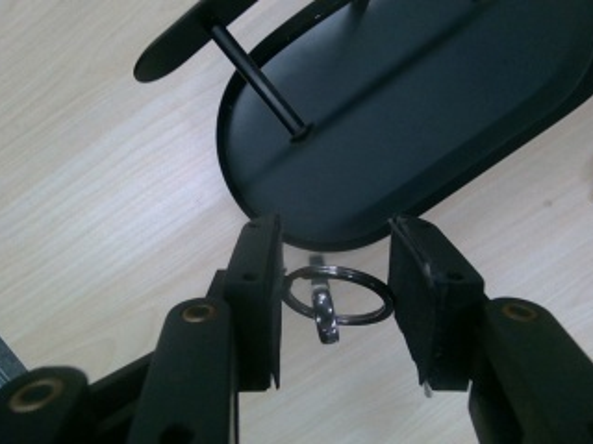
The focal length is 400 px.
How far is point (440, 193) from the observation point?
295mm

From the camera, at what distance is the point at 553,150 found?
292 mm

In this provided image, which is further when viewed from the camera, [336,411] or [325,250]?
[336,411]

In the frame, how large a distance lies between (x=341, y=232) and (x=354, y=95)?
9.9 centimetres

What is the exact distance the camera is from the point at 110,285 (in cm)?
30.5

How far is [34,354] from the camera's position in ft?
1.03

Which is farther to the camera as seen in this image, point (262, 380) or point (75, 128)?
point (75, 128)

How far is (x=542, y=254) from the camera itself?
0.30 metres

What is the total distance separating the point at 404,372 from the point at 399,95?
21.2cm

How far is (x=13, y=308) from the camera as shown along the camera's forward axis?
1.011 ft

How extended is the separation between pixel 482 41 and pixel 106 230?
0.30 metres

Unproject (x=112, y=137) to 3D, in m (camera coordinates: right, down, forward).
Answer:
(-0.134, -0.062, 0.292)

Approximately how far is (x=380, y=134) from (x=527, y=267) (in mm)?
152

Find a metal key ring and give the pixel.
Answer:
(365, 319)

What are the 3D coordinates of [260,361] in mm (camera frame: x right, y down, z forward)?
(-7, 27, 76)

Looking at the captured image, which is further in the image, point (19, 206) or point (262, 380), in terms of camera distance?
point (19, 206)

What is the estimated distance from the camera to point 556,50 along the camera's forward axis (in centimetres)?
28.1

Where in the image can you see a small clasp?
(325, 319)

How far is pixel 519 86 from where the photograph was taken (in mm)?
285
